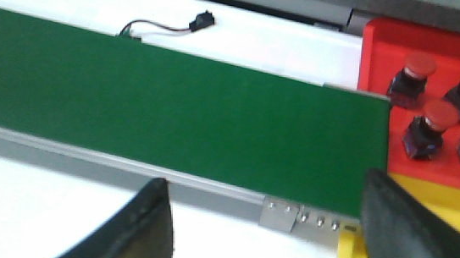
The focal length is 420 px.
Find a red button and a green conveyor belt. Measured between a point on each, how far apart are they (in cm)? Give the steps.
Red button: pixel (443, 116), depth ≈ 44.3 cm
Green conveyor belt: pixel (269, 134), depth ≈ 42.0 cm
Offset in the image plane ≈ 18.5 cm
Depth offset = 44.3 - 42.0 = 2.3 cm
Straight-line distance = √(offset in the image plane² + depth offset²) = √(18.5² + 2.3²) = 18.6 cm
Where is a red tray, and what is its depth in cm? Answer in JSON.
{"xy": [388, 38], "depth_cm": 61.0}
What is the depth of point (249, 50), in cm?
58.3
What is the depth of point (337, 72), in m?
0.573
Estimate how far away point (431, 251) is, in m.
0.074
